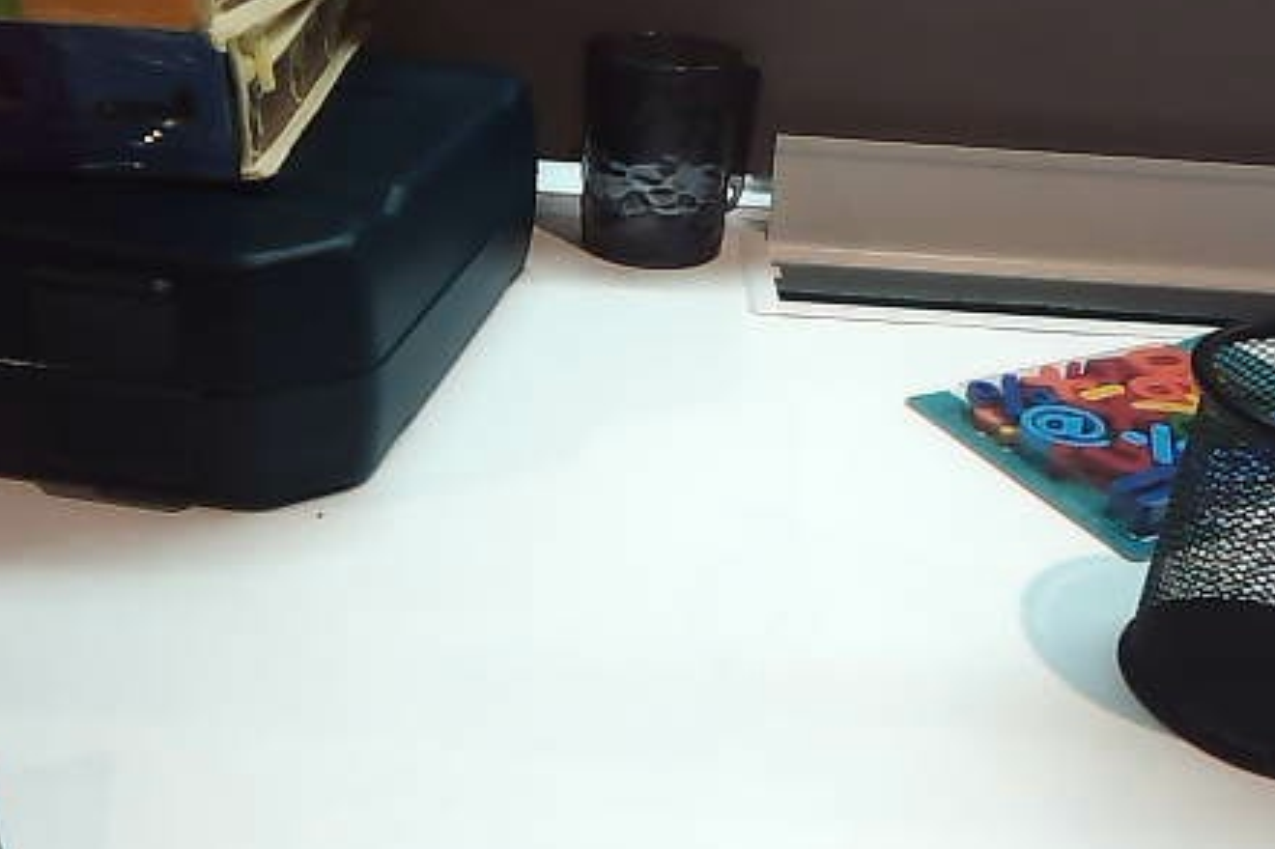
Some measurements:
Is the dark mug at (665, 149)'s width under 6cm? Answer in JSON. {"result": false}
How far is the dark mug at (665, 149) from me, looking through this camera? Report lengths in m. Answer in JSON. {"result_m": 0.627}
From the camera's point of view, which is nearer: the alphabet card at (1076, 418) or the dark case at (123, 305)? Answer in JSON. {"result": "dark case"}
